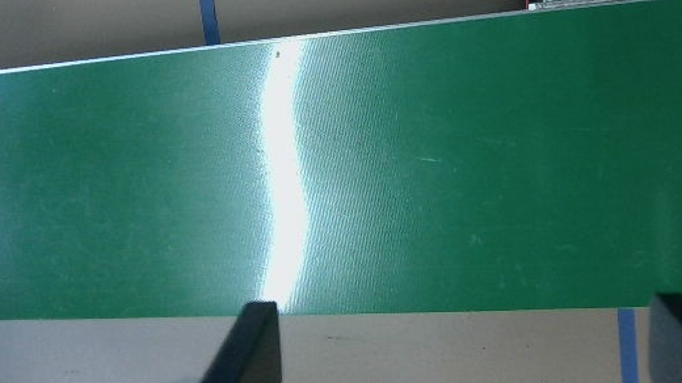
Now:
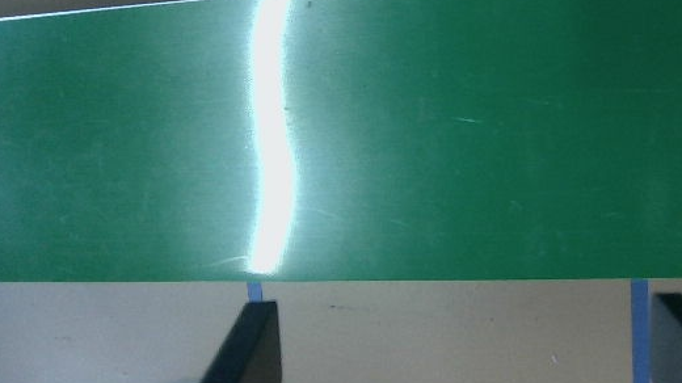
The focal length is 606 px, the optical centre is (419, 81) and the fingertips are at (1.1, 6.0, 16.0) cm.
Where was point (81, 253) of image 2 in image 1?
[71, 291]
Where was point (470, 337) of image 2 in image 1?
[463, 366]
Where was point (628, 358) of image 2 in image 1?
out of view
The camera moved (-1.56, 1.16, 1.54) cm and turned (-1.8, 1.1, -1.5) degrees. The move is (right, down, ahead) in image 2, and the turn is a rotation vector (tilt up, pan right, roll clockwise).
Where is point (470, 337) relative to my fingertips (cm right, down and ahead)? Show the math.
Same point in image 1: (463, 366)
Lens distortion: small
Corrected for the turn = (463, 366) rotated by (1.8, -1.1, 1.5) degrees = (444, 344)
Shift in x = 444 - 470 = -26 px
Pixels from centre = 444 - 419 = 25 px
Depth = (focal length × move right - pixels from centre × move ahead) / shift = (606 × (-1.56) - 25 × 1.54) / (-26) = (-945.36 - 38.5) / (-26) = -983.86 / (-26) = 37.8 cm
Right of the camera = (x - centre x) × depth / focal length = (470 - 419) × 37.8 / 606 = 3.2 cm
Down from the camera = (y - centre y) × depth / focal length = (337 - 81) × 37.8 / 606 = 16.0 cm
From the fingertips = (right, down, depth) - fingertips = (3.2, 16.0, 37.8) - (1.1, 6.0, 16.0) = (2.1, 10.0, 21.8) cm
Is that point where the fingertips would close? no
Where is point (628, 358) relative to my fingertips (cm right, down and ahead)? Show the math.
Same point in image 1: out of view, so can't triangulate
Depth ≈ 36.7 cm
Right of the camera = (x - centre x) × depth / focal length = (628 - 419) × 36.7 / 606 = 12.7 cm
Down from the camera = (y - centre y) × depth / focal length = (358 - 81) × 36.7 / 606 = 16.8 cm
From the fingertips = (right, down, depth) - fingertips = (12.7, 16.8, 36.7) - (1.1, 6.0, 16.0) = (11.6, 10.8, 20.7) cm
Is that point where the fingertips would close? no
